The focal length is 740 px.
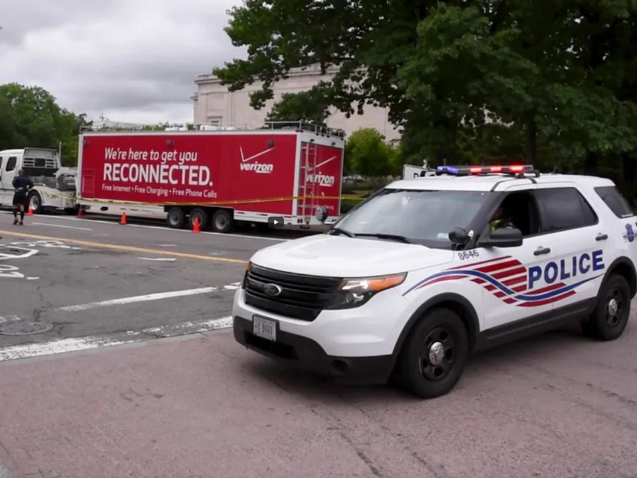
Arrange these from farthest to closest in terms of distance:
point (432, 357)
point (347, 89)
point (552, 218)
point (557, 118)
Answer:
1. point (347, 89)
2. point (557, 118)
3. point (552, 218)
4. point (432, 357)

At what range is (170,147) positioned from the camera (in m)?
23.8

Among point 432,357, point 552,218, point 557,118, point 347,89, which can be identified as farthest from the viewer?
point 347,89

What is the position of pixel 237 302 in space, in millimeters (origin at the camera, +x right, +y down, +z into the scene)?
(-706, 550, 6376)

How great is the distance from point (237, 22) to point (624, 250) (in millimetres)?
22331

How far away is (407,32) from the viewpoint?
23365 mm

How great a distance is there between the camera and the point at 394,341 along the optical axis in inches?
218

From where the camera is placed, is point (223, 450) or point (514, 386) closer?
point (223, 450)

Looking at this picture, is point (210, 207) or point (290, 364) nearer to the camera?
point (290, 364)

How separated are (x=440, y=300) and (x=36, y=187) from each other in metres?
26.6

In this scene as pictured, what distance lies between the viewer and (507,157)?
4511 centimetres

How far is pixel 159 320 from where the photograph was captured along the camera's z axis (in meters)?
8.92

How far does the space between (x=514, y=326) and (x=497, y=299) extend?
409 millimetres

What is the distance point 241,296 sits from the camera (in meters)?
6.37

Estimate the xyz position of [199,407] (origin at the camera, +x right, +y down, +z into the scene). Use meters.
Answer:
(-0.92, 1.30, 5.64)

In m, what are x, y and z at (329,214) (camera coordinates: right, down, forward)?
(0.34, -0.78, 23.01)

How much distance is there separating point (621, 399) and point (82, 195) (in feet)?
78.8

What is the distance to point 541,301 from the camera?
22.7ft

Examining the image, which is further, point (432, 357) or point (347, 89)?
point (347, 89)

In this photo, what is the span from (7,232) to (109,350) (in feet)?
46.4

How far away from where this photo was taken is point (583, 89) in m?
22.6

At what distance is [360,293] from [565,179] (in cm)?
334

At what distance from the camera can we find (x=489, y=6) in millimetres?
23864
